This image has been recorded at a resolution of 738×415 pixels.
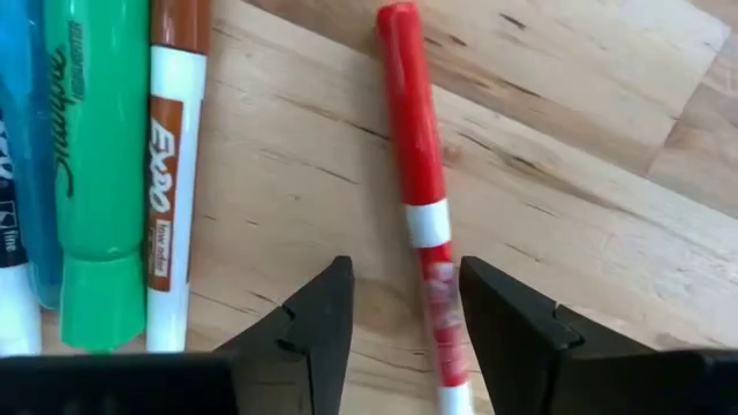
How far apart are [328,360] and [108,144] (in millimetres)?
63

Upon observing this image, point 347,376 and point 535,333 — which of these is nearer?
point 535,333

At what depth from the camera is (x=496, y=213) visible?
0.104 m

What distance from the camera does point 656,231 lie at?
11.3cm

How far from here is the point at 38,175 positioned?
3.18 inches

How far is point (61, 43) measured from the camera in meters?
0.069

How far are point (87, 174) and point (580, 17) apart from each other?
117 millimetres

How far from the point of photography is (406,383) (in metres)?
0.119

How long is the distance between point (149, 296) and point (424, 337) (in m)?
0.077

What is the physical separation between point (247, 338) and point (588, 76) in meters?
0.100

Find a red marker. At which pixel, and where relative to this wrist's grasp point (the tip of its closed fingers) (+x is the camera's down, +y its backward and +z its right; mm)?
[411, 127], offset (-37, 22, -2)

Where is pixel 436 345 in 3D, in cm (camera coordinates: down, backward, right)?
(4.0, -11.0, 1.8)

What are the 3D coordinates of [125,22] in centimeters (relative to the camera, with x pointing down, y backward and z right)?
(-3.6, -7.2, -4.9)

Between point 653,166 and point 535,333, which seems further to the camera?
point 653,166

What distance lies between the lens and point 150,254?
8.8cm

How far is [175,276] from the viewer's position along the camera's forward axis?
0.091 metres

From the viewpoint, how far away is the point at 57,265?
0.088m

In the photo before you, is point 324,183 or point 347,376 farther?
point 347,376
